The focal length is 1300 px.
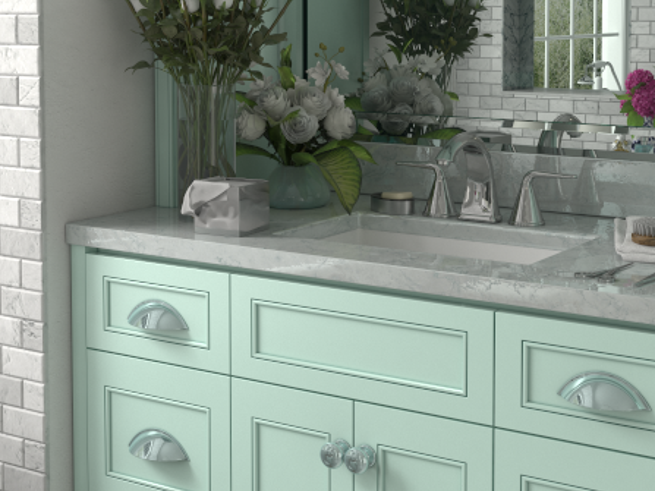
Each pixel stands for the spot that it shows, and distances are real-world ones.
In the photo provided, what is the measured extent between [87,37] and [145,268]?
54 cm

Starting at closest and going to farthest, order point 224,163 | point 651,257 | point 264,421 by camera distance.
point 651,257
point 264,421
point 224,163

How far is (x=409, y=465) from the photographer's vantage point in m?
2.50

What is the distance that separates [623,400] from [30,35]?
1460 mm

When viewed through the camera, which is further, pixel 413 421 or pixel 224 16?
pixel 224 16

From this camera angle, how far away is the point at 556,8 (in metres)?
2.94

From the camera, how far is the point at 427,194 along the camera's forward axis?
3.20 m

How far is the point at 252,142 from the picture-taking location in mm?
3339

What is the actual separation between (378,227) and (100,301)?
2.12ft

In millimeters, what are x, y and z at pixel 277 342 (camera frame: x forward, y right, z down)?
(2636, -98, 189)

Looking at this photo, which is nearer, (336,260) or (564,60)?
(336,260)

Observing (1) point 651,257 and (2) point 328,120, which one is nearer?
(1) point 651,257

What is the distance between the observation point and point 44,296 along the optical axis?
2.88 meters

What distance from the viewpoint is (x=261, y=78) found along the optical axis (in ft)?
9.44

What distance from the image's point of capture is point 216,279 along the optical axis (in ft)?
8.84

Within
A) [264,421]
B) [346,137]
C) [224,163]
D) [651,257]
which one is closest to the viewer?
[651,257]

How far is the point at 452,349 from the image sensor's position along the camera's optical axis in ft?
7.91

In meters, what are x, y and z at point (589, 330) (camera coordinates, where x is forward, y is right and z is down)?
(2.24, 0.45, 0.14)

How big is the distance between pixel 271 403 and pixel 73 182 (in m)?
0.69

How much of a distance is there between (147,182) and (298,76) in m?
0.44

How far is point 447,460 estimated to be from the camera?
244cm

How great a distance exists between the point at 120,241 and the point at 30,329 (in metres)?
0.30

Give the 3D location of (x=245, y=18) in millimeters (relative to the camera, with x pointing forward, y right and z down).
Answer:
(2848, -183, -502)
